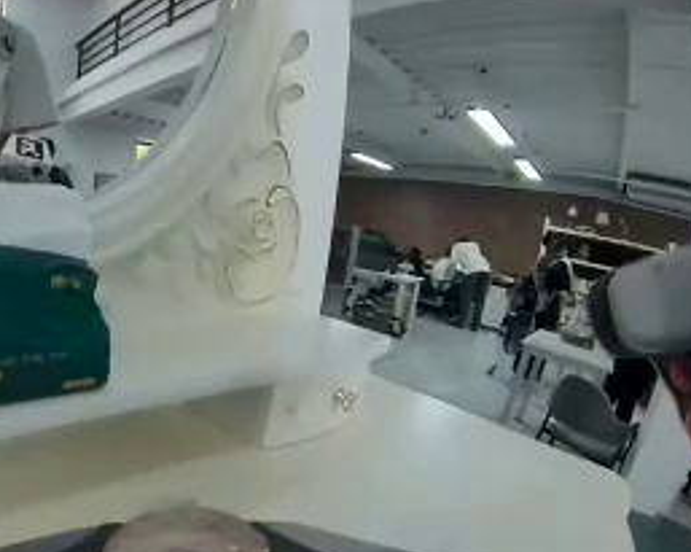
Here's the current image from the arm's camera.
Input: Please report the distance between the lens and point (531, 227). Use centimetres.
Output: 589 cm
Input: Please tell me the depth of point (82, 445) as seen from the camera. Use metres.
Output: 0.26 m
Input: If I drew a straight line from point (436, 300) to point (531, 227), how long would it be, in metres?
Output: 1.61 m
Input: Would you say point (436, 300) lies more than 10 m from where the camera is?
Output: nope
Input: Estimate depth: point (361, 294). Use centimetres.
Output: 514 cm
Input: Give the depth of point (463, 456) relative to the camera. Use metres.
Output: 0.42 m
